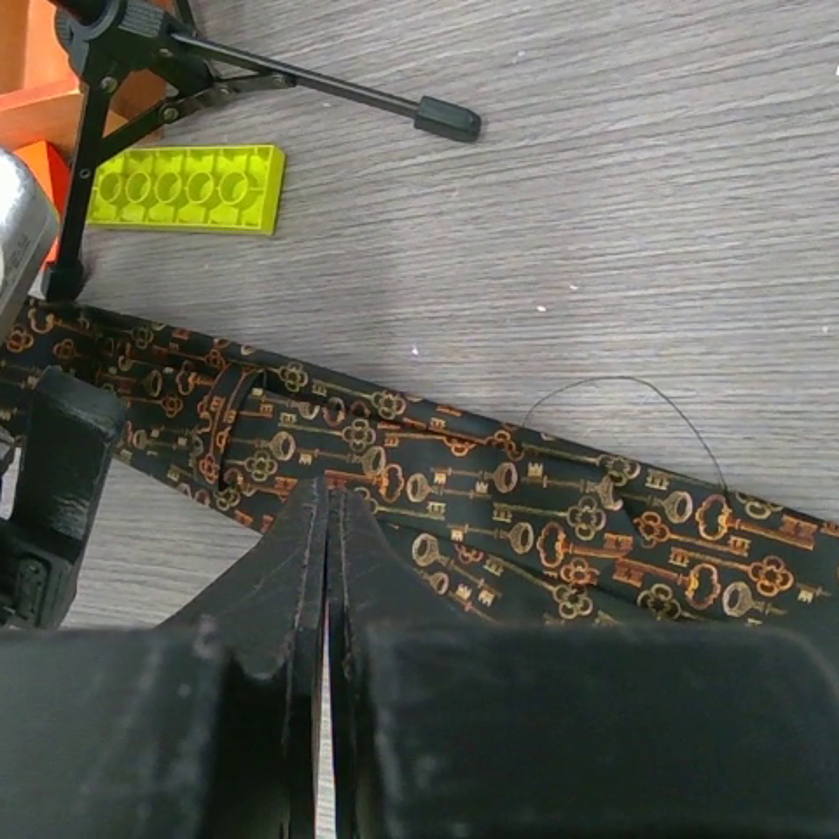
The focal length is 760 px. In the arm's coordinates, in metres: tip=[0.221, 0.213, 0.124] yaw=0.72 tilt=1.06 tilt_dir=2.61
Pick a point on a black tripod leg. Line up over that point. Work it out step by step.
Black tripod leg: pixel (443, 117)
Where the gripper would land: (488, 503)
Offset right in the picture ≈ -0.010 m
Offset up in the picture ≈ 0.125 m
Picture right, in the arm's axes = (cos(yaw), sin(yaw)) = (cos(0.72), sin(0.72)) = (0.752, 0.659)
Picture up, in the arm's axes = (-sin(yaw), cos(yaw)) = (-0.659, 0.752)
Move = offset right · picture right + offset up · picture up = -0.010 · (0.752, 0.659) + 0.125 · (-0.659, 0.752) = (-0.090, 0.087) m
New position = tip + move = (0.221, 0.213) + (-0.090, 0.087) = (0.131, 0.300) m
Length of the move = √((-0.090)² + 0.087²) = 0.125 m
Lined up before the move (within 0.02 m)? 0.125 ≥ 0.02, so no
